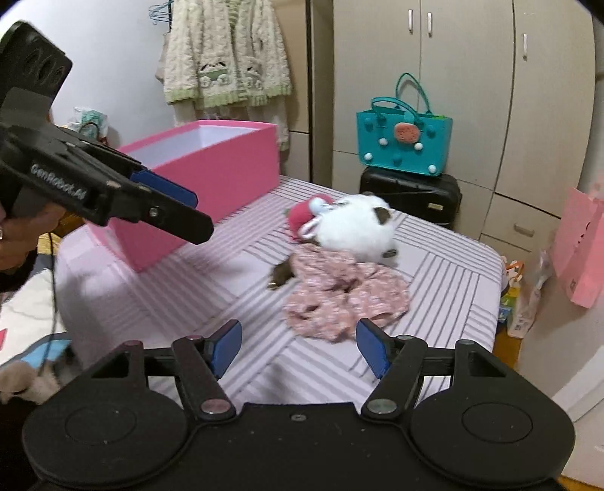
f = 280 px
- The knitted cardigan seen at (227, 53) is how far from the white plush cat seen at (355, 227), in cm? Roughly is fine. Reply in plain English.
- A straight line from the white plush cat seen at (355, 227) to the knitted cardigan seen at (227, 53) would be 107 cm long.
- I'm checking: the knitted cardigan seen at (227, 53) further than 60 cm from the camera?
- Yes
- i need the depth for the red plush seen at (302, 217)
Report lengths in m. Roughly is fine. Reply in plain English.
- The red plush seen at (302, 217) lies at roughly 0.29 m from the camera.
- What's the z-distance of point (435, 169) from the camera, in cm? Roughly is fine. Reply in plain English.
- The range from the camera to point (435, 169) is 80 cm.
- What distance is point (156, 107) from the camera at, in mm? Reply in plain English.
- The camera sees point (156, 107) at a depth of 1322 mm.
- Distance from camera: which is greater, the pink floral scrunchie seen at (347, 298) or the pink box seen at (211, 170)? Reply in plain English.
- Looking at the pink floral scrunchie seen at (347, 298) and the pink box seen at (211, 170), the one further back is the pink box.
